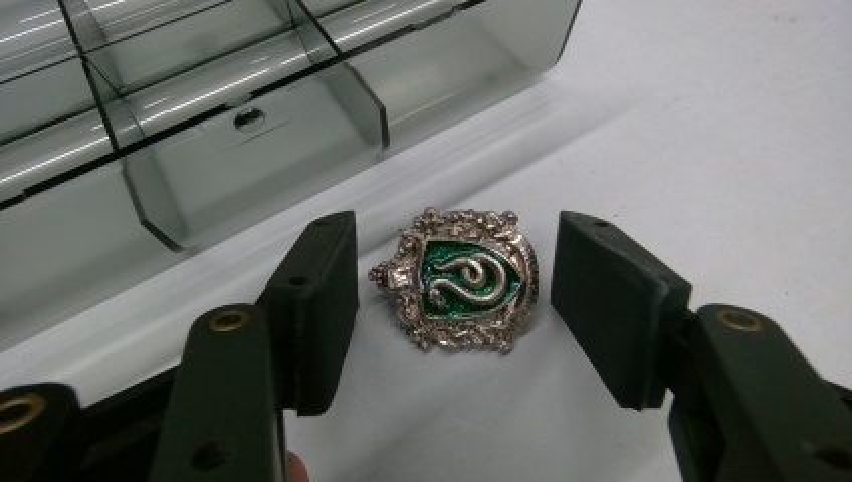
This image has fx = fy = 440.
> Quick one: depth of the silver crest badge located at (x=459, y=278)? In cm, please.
10.3 cm
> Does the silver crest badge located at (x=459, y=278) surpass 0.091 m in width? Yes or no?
no
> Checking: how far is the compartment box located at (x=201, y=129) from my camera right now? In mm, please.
81 mm
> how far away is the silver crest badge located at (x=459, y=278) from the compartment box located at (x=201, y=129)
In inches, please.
2.4 in
